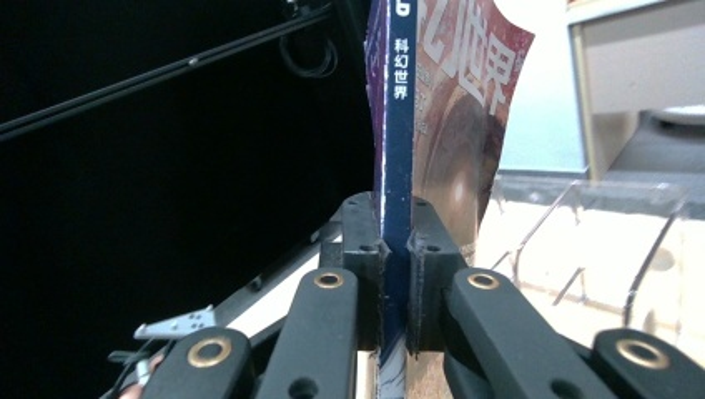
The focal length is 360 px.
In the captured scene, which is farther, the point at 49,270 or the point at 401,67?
the point at 49,270

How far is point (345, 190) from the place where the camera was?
6.325 ft

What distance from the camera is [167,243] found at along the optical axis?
1.31 m

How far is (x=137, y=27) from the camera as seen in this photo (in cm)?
119.5

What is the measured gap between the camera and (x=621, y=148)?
5.637ft

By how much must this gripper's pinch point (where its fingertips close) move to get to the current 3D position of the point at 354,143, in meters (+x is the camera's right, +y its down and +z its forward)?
(0.008, -0.288, 1.733)

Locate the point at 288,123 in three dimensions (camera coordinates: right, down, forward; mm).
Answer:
(-284, -337, 1623)

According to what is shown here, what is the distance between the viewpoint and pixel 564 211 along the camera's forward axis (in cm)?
34.6

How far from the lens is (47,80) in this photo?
1.05m

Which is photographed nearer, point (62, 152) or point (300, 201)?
point (62, 152)

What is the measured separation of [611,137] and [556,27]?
1.967 ft

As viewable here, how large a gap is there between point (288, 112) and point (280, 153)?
7.46 inches

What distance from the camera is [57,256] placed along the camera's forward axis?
1093mm

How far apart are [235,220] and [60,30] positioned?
0.82 m

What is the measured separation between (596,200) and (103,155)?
4.277 ft

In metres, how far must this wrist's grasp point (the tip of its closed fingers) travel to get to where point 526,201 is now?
0.32

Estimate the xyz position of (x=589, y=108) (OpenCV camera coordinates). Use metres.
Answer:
(0.947, -0.360, 1.430)

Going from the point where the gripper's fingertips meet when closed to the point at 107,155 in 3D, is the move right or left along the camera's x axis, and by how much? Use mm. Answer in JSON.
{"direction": "left", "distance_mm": 791}

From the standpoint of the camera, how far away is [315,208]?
1.78m

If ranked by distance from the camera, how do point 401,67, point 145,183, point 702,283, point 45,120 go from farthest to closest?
point 145,183, point 45,120, point 702,283, point 401,67

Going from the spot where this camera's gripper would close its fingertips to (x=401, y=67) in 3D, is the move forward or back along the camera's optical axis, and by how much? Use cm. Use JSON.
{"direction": "back", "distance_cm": 3.0}

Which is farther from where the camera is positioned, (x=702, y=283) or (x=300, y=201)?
(x=300, y=201)

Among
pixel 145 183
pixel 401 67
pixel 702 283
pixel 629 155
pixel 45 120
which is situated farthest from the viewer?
pixel 629 155

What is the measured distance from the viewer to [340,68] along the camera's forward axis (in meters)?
1.71

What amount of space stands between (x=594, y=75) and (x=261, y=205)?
1.42 meters

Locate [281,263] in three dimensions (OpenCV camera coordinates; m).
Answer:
(-0.325, 0.300, 1.682)

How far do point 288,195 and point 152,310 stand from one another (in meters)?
0.71
